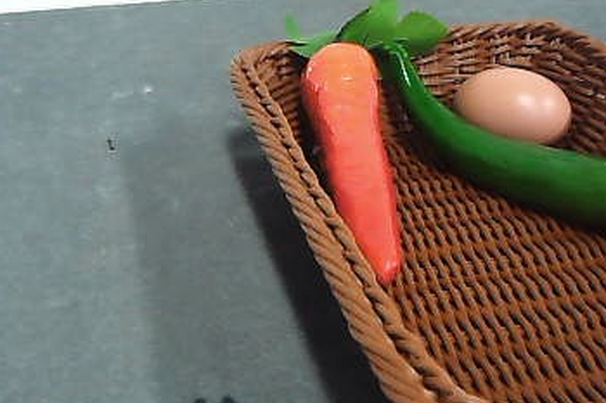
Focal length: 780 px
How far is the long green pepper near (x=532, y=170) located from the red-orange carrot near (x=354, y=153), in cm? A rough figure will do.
9
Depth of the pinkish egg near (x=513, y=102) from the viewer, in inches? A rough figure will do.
16
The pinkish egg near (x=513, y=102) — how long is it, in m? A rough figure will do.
0.06
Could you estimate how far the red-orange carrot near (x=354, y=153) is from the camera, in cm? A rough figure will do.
36
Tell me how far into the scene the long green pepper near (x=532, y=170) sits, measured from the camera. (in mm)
368
